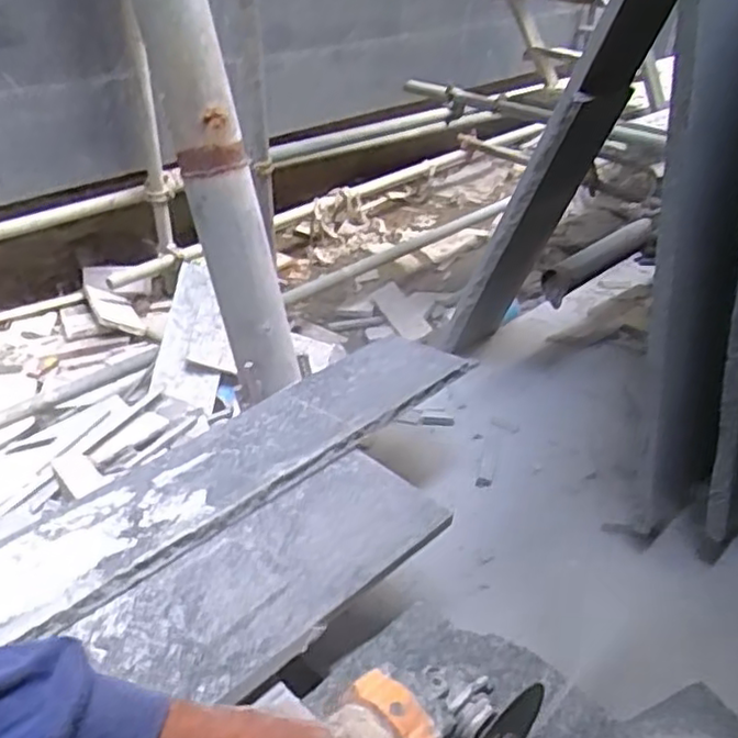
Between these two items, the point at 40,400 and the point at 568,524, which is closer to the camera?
the point at 568,524

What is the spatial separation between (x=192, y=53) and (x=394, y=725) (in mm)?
977

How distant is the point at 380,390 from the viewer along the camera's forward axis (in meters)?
0.863

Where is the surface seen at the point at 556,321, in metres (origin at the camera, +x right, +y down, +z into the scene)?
(0.339, -0.087, 1.326)

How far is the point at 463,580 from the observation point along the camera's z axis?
33.12 inches

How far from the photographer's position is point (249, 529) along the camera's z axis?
0.699m

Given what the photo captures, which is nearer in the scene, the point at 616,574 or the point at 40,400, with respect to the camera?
the point at 616,574

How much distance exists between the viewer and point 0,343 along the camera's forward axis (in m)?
2.393

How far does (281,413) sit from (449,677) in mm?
408

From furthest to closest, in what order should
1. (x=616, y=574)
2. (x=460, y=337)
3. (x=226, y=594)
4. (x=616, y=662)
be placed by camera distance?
(x=460, y=337), (x=616, y=574), (x=616, y=662), (x=226, y=594)

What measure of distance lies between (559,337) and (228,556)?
0.788 m

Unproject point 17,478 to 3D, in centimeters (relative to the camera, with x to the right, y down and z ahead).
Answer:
(-87.7, 27.2, 186.4)

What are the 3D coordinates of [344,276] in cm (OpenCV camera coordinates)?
(-9.0, -34.1, 270.0)

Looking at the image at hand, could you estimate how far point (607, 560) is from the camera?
2.768 ft

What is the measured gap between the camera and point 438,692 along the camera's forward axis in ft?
1.580

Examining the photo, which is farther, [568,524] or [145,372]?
[145,372]

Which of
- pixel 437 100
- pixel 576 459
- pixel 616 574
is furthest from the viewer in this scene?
pixel 437 100

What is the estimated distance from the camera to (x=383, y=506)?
0.725 meters

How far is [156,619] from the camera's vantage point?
0.622m

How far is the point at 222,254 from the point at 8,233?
162.2cm

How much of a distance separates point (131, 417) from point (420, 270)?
1338 mm

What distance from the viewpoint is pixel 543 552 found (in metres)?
0.861

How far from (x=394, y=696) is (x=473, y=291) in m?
0.736
